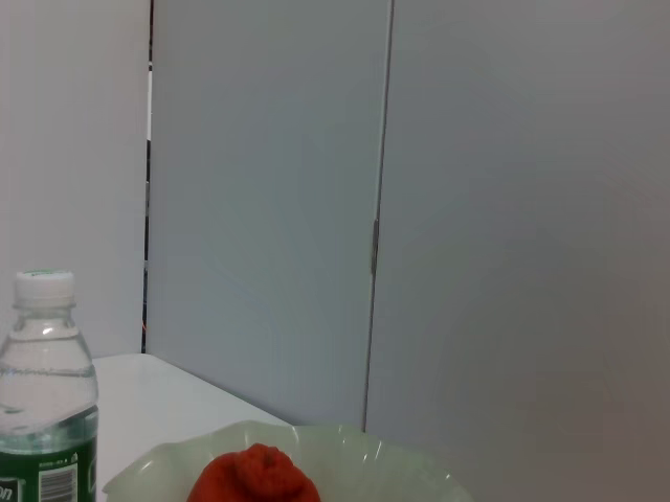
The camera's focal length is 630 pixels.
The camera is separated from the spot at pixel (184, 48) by seventy-six centimetres.
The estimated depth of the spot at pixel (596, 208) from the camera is forty-one centimetres.
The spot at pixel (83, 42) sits seventy-six centimetres from the camera.
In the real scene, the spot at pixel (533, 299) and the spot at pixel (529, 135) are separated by eleven centimetres, point to point.
